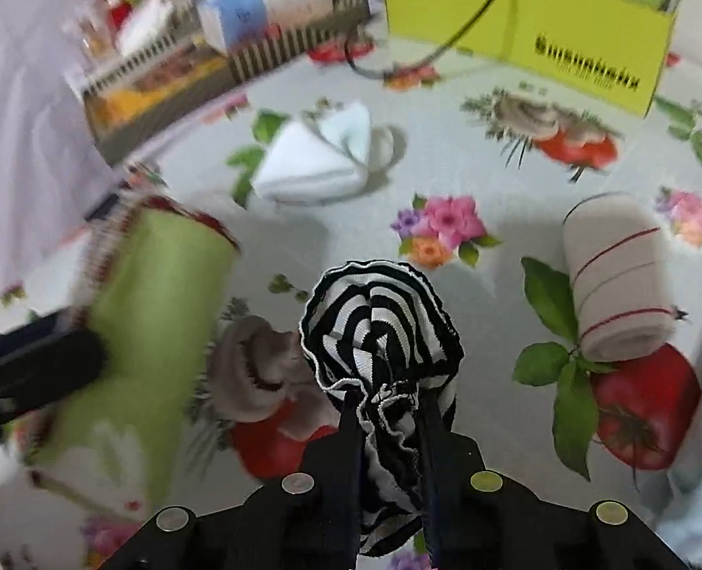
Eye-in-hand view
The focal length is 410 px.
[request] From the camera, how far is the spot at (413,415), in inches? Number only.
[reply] 4
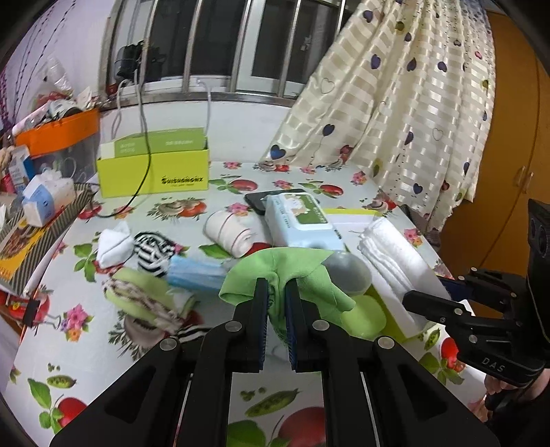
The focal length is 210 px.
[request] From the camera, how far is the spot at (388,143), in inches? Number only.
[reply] 24
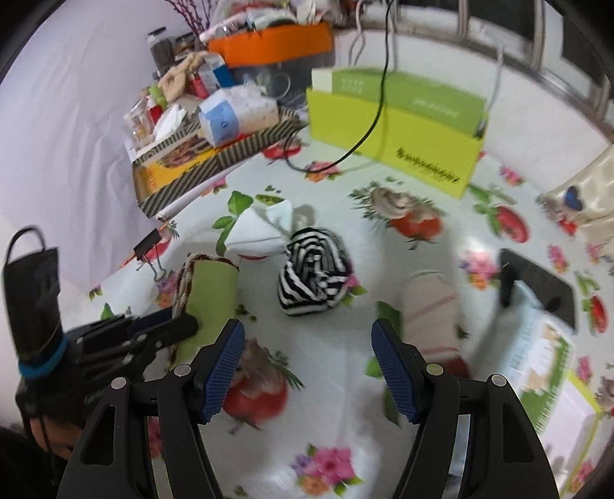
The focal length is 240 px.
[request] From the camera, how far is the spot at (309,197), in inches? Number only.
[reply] 11
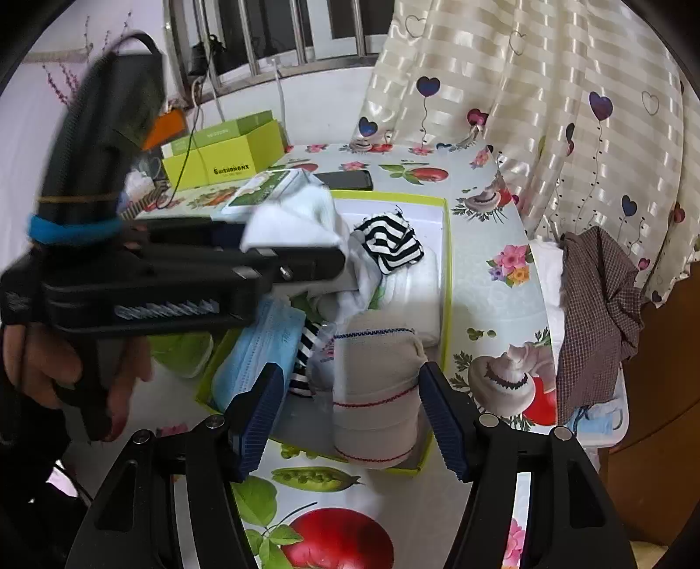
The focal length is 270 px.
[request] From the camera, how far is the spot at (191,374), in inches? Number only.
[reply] 8
